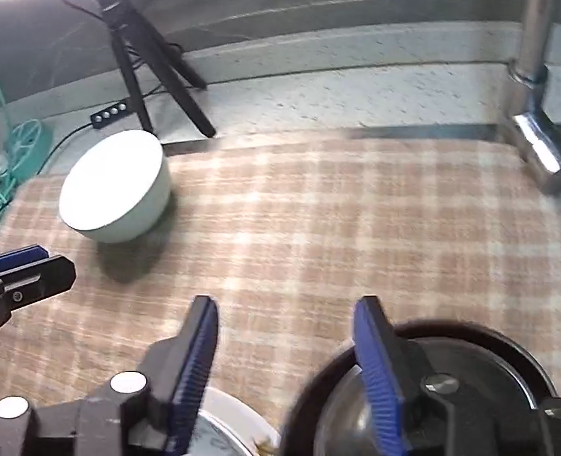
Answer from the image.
The distance from the camera to the checked cloth @ (x=479, y=245) is 26.5 centimetres.
The distance from the camera to the point at (x=401, y=430) is 6.9 centimetres.
The distance from the camera to the point at (x=113, y=47) is 35.3 centimetres.
The distance from the camera to the point at (x=550, y=6) is 17.8 centimetres.
The distance from the camera to the point at (x=193, y=275) is 32.4 centimetres.
The distance from the camera to the point at (x=334, y=409) is 18.5 centimetres.
